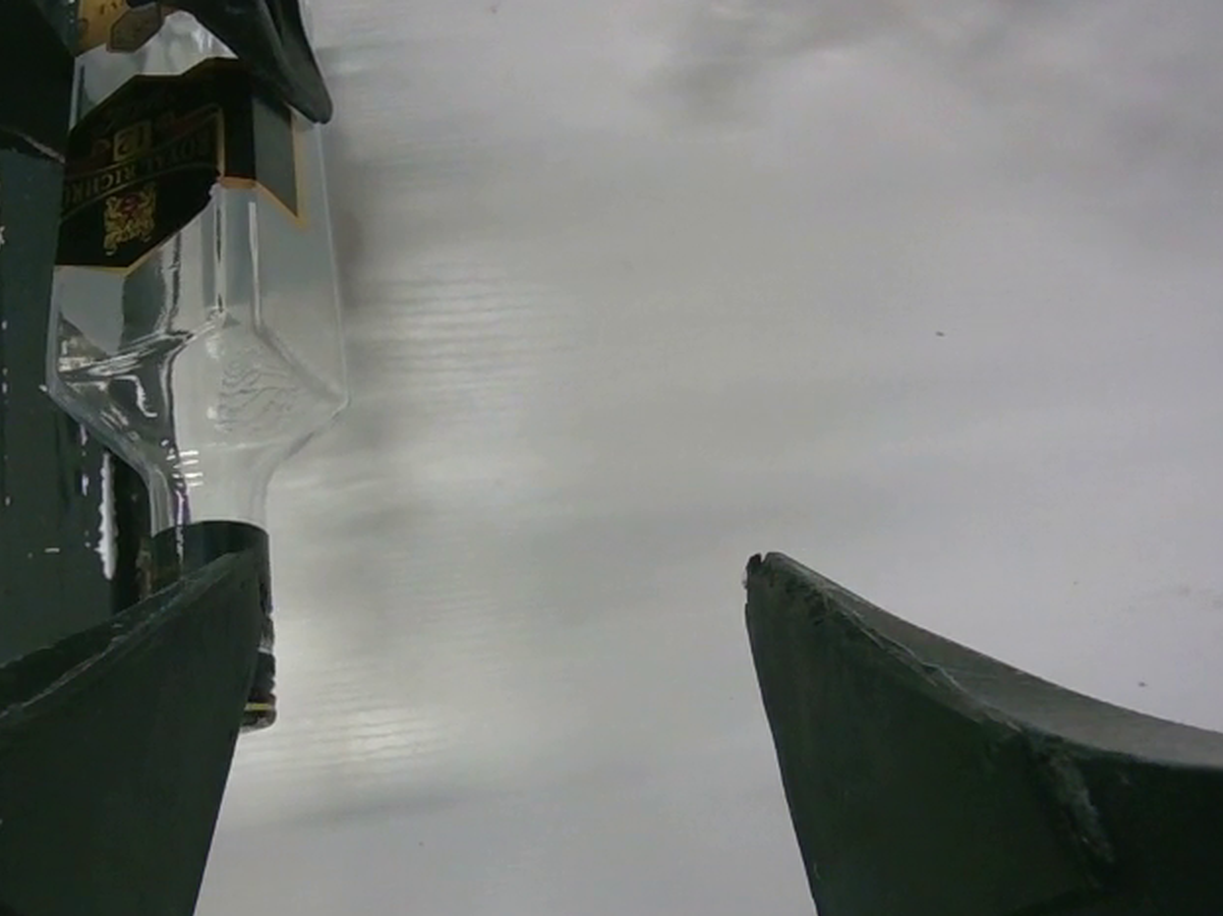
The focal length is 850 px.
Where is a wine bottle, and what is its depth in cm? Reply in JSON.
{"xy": [193, 372], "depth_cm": 21.6}
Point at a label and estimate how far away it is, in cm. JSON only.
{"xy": [181, 136], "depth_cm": 23.0}
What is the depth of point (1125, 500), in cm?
33.3
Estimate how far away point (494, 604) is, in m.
0.320
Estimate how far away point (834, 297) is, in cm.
34.3
